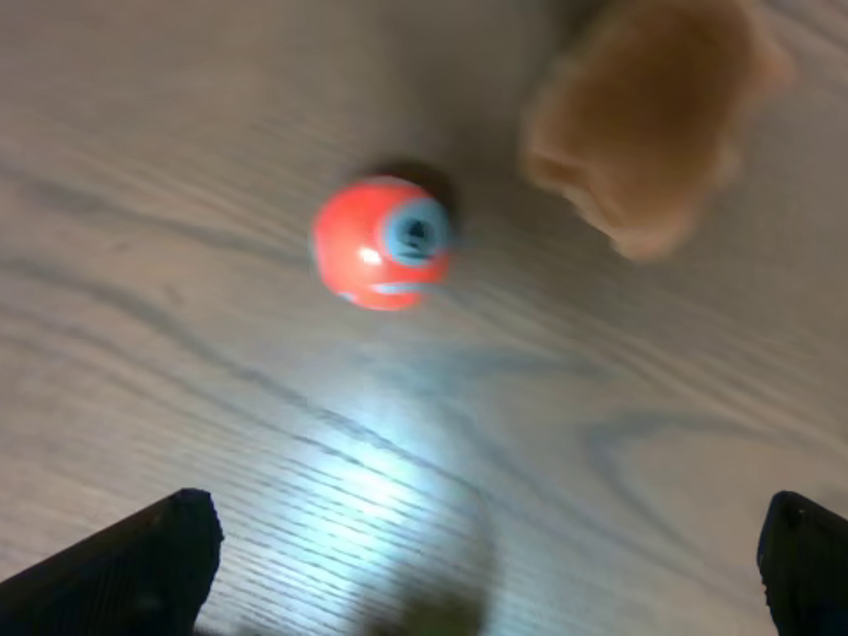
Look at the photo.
which way to nudge the arm for the round red-and-blue toy, left or right
Options: right | left
left
Up-down offset from the TCP line to the round red-and-blue toy, per the wrist camera?
Up 0.002 m.
Approach-axis distance from fingertips to the round red-and-blue toy, please.
Options: 0.156 m | 0.717 m | 0.335 m | 1.535 m
0.156 m
